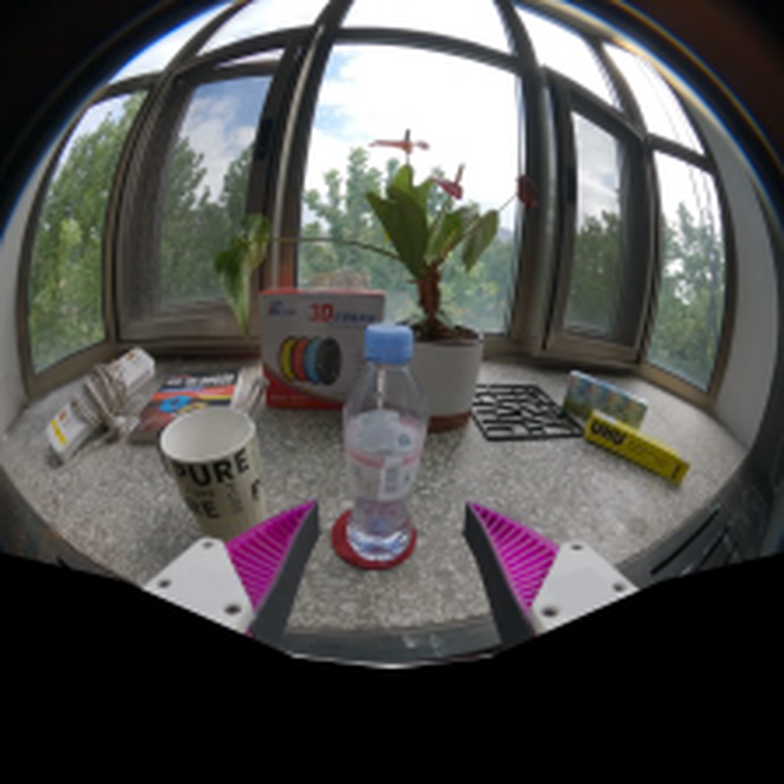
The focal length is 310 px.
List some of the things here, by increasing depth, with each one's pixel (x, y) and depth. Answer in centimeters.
- white power strip: [579, 582]; 6.4 cm
- white power strip: [204, 579]; 6.5 cm
- clear plastic water bottle: [386, 418]; 20.0 cm
- white paper cup: [218, 418]; 25.8 cm
- red round coaster: [341, 544]; 27.9 cm
- potted plant: [446, 362]; 45.4 cm
- 3D printer filament box: [313, 341]; 49.2 cm
- book: [180, 393]; 49.9 cm
- small blue box: [582, 393]; 57.8 cm
- black lattice mat: [498, 411]; 58.8 cm

